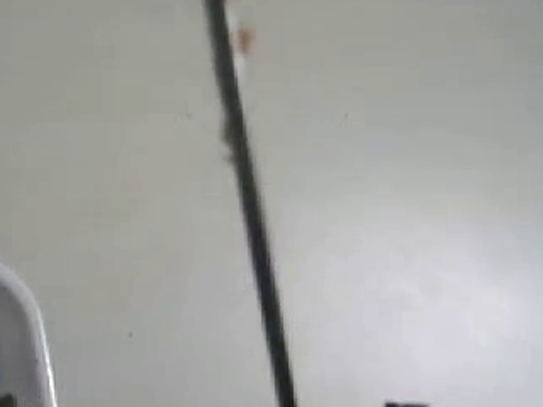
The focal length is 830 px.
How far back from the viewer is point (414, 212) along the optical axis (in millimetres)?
483

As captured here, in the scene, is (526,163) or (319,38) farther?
(526,163)

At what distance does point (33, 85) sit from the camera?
1.105ft

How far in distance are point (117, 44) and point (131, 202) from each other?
0.236 feet

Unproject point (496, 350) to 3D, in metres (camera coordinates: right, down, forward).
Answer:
(0.132, 0.087, 0.505)

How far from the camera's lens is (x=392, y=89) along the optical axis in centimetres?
49.4

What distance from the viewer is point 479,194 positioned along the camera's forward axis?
52.8 cm

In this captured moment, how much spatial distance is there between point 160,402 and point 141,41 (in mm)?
162

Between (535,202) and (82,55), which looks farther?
(535,202)

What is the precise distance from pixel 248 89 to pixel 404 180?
11.7 centimetres

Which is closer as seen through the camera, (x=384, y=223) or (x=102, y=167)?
(x=102, y=167)

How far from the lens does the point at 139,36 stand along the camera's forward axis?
38.0 centimetres

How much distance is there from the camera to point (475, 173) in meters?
0.531

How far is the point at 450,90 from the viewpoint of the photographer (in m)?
0.531

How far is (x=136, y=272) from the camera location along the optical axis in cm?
35.0

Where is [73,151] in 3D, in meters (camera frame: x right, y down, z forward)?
(-0.082, -0.022, 0.343)

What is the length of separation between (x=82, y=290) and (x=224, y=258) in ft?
0.252

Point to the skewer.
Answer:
(245, 175)
